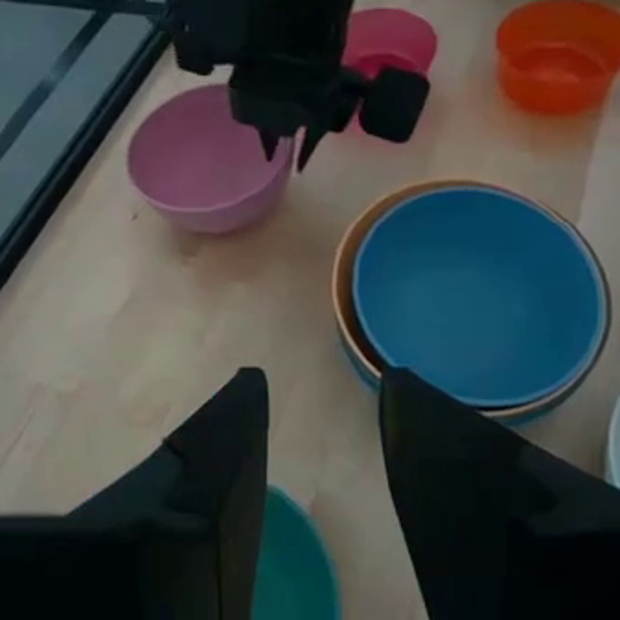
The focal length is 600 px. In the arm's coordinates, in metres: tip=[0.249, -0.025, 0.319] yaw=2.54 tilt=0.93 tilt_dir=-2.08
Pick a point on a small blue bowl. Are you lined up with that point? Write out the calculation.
Small blue bowl: pixel (477, 273)
Going straight down, the gripper lands at: (353, 599)
Offset right in the image ≈ 0.099 m
Offset up in the image ≈ 0.190 m
Image right, in the arm's axes = (cos(yaw), sin(yaw)) = (cos(2.54), sin(2.54)) = (-0.824, 0.566)
Image up, in the arm's axes = (-sin(yaw), cos(yaw)) = (-0.566, -0.824)
Move = offset right · image right + offset up · image up = 0.099 · (-0.824, 0.566) + 0.190 · (-0.566, -0.824) = (-0.189, -0.101) m
New position = tip + move = (0.249, -0.025) + (-0.189, -0.101) = (0.060, -0.126) m
Distance to move = √((-0.189)² + (-0.101)²) = 0.214 m
Lined up (within 0.02 m)? 0.214 ≥ 0.02, so no
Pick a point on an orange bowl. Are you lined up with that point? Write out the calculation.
Orange bowl: pixel (363, 354)
Going straight down, the gripper lands at: (353, 599)
Offset right in the image ≈ 0.016 m
Offset up in the image ≈ 0.125 m
Image right, in the arm's axes = (cos(yaw), sin(yaw)) = (cos(2.54), sin(2.54)) = (-0.824, 0.566)
Image up, in the arm's axes = (-sin(yaw), cos(yaw)) = (-0.566, -0.824)
Move = offset right · image right + offset up · image up = 0.016 · (-0.824, 0.566) + 0.125 · (-0.566, -0.824) = (-0.084, -0.094) m
New position = tip + move = (0.249, -0.025) + (-0.084, -0.094) = (0.165, -0.119) m
Distance to move = √((-0.084)² + (-0.094)²) = 0.126 m
Lined up (within 0.02 m)? 0.126 ≥ 0.02, so no
